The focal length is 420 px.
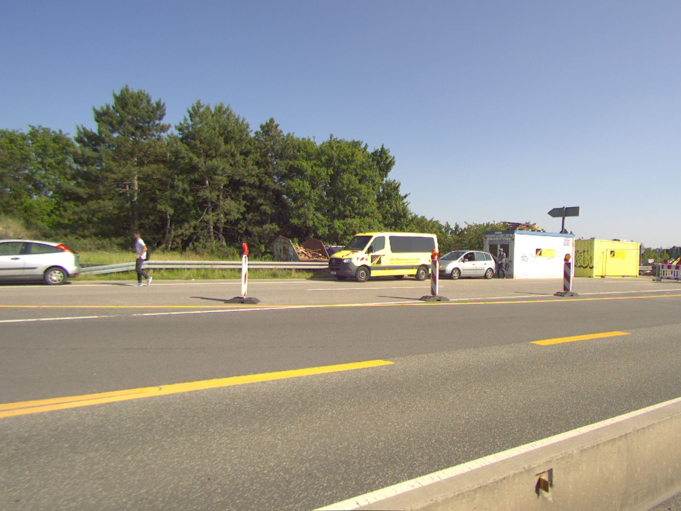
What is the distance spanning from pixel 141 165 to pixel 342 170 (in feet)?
46.9

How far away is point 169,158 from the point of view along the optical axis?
28.6 meters

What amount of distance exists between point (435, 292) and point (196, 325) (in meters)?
7.40

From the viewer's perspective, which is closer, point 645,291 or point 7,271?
point 7,271

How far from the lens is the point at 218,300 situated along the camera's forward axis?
10.7m

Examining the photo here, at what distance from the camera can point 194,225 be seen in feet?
106

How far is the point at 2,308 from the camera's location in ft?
28.4

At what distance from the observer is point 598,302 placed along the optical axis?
12644mm

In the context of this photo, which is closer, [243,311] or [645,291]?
[243,311]

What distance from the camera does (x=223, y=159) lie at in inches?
1165

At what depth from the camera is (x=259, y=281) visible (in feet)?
53.3

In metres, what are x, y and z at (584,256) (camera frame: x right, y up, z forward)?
(17.28, -0.02, 28.78)

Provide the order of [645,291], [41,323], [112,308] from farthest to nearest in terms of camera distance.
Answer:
[645,291] > [112,308] > [41,323]

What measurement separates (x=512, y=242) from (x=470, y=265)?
3.71 m

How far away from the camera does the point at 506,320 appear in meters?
9.20

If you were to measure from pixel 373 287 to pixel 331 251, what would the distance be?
526cm

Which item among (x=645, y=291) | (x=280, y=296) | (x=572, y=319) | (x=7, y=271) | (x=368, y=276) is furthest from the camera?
(x=368, y=276)

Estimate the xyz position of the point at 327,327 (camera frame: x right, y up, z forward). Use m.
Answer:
(-0.24, -1.31, 7.91)

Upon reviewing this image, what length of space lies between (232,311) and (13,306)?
4.37 meters

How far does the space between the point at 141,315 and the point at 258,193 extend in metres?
26.0

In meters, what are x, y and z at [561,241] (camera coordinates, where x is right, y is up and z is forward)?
(14.52, 0.90, 26.85)

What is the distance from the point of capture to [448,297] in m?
12.4

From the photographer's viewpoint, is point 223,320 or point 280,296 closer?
point 223,320
